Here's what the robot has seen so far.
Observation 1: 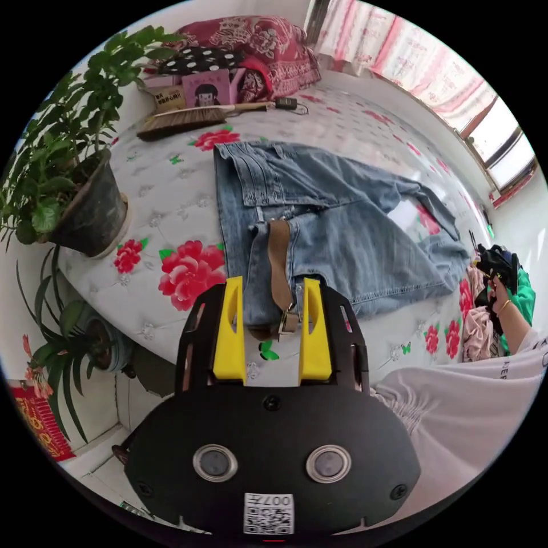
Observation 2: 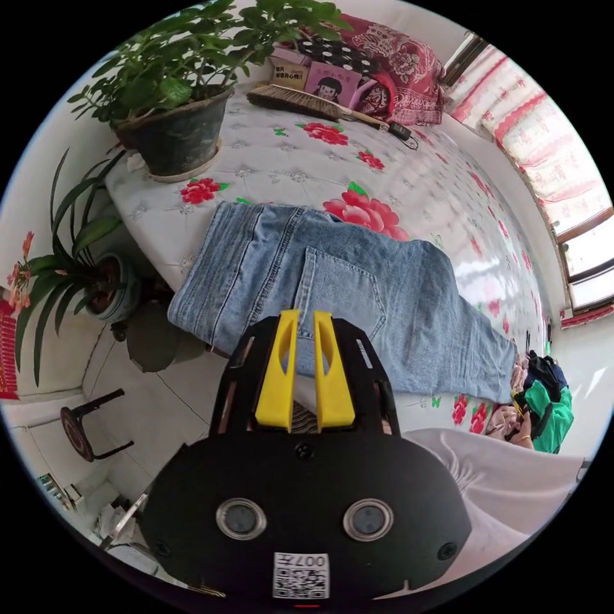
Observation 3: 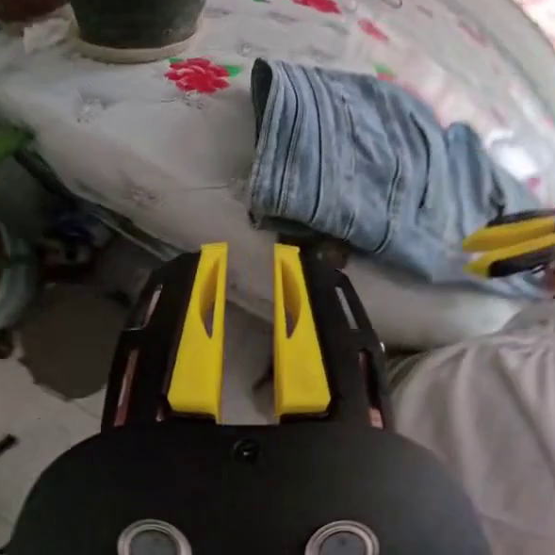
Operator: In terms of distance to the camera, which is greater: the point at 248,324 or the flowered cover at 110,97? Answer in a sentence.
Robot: The point at 248,324 is farther.
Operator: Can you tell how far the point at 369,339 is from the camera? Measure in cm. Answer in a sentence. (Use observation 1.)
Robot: It's about 34.5cm away.
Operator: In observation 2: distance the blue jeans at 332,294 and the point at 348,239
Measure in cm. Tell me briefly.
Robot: Around 11.9cm.
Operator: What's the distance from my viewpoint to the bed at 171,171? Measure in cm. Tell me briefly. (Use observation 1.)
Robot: Close to 40.2cm.
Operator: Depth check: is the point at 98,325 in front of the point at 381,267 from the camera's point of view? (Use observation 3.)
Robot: no
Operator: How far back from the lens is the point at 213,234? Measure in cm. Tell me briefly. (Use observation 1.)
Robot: Depth: 36.5cm.
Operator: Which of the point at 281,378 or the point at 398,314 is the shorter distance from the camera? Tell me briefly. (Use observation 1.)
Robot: Looks like the point at 281,378.
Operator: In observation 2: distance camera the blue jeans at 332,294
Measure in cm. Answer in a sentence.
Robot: I'd estimate 31.8cm.
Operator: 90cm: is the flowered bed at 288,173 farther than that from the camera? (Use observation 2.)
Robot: no
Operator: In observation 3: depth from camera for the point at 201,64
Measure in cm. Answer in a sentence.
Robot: Its depth is about 32.4cm.
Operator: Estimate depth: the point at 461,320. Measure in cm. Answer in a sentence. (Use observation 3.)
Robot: I'd say 38.4cm.
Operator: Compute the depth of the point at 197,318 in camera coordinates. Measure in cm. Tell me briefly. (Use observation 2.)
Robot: 25.2cm from the camera.
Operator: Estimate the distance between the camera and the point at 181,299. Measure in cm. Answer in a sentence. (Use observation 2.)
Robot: The point at 181,299 sits about 25.5cm away.
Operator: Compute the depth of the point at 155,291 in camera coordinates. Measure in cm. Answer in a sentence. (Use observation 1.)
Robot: I'd say 30.8cm.
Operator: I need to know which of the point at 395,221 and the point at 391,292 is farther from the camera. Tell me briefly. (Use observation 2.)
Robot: Looks like the point at 395,221.
